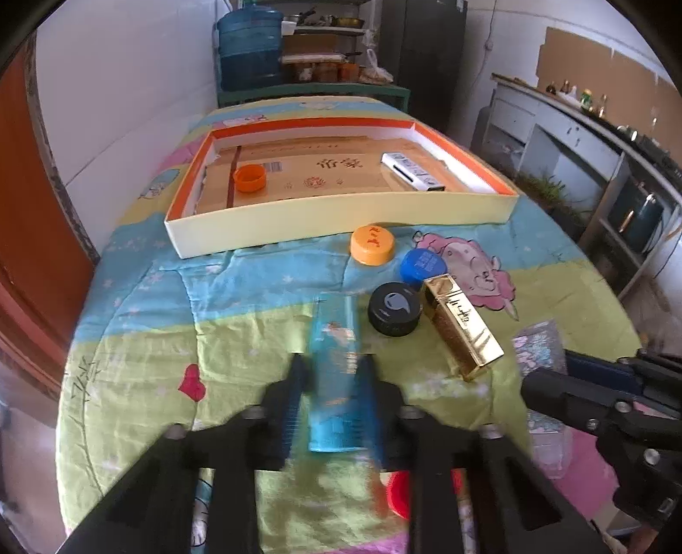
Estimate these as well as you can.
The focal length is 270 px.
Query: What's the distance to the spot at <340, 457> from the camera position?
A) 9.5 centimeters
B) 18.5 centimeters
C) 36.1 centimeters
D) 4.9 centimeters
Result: A)
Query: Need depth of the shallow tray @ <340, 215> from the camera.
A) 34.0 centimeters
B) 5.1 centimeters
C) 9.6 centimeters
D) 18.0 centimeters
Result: D)
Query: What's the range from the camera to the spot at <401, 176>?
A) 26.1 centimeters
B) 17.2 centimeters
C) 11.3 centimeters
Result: A)
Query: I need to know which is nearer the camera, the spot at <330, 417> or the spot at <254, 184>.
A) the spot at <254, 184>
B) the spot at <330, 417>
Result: B)
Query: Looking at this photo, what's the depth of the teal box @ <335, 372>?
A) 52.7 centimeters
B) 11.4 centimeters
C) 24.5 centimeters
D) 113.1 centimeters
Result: B)
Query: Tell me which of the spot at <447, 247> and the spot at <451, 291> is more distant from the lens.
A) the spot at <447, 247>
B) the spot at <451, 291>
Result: A)
